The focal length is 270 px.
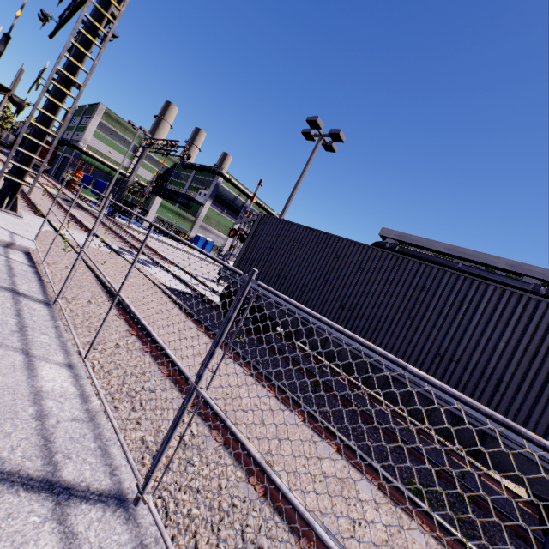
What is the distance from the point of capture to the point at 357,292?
7.45 metres

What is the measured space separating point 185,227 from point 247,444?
4886 centimetres

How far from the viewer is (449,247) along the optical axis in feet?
71.3

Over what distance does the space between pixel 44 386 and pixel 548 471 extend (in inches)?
300

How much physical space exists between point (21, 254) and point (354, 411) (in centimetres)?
907

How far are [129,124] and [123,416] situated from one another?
2375 inches

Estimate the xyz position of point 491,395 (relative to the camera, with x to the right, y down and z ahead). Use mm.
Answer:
(4215, 2336, 5320)

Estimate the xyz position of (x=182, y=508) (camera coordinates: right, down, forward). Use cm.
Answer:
(-82, 209, 246)

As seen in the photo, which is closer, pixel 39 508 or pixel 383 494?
pixel 39 508

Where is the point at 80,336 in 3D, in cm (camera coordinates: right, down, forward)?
(-307, 98, 433)

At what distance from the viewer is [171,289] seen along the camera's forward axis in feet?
33.2

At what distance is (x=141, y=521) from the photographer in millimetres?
2271

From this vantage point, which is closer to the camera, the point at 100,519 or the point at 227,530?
the point at 100,519

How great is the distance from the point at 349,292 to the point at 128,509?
640 centimetres

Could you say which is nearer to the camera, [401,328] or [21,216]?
[401,328]

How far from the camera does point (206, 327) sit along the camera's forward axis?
7.19m

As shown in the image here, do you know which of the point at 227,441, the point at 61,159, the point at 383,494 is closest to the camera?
the point at 227,441

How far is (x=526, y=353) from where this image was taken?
5227 mm

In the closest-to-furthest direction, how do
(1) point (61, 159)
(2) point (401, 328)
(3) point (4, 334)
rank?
1. (3) point (4, 334)
2. (2) point (401, 328)
3. (1) point (61, 159)

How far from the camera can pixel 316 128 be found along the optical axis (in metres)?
13.7

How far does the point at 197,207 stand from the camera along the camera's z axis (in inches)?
1957

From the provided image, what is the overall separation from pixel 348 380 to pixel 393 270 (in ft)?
13.7

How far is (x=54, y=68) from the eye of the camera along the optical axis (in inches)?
339
